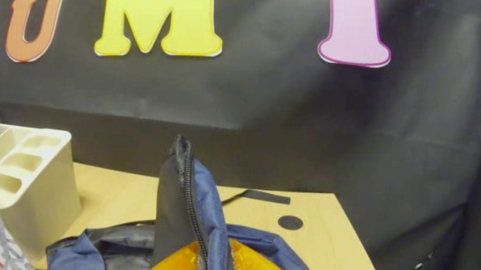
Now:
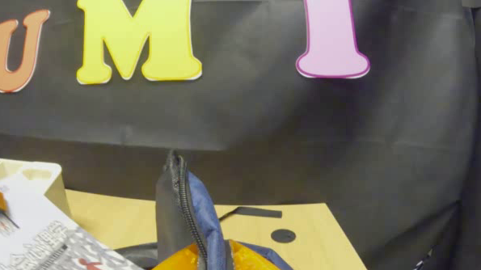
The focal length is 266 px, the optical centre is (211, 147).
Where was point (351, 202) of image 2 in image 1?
[360, 194]
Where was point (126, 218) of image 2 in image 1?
[131, 193]
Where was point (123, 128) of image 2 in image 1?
[137, 101]
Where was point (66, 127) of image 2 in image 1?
[79, 98]
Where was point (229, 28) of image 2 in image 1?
[253, 9]
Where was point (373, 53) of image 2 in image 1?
[394, 45]
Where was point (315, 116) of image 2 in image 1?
[332, 103]
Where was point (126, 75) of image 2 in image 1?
[145, 48]
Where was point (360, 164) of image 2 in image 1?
[372, 156]
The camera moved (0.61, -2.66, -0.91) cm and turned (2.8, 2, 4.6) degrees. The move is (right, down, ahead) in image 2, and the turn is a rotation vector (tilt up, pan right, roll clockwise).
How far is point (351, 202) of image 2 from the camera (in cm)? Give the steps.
In image 1: (360, 194)
Lens distortion: too large to triangulate
Estimated depth ≈ 60.4 cm
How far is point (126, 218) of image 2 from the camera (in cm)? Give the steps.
In image 1: (131, 193)
Lens distortion: too large to triangulate
Estimated depth ≈ 61.0 cm
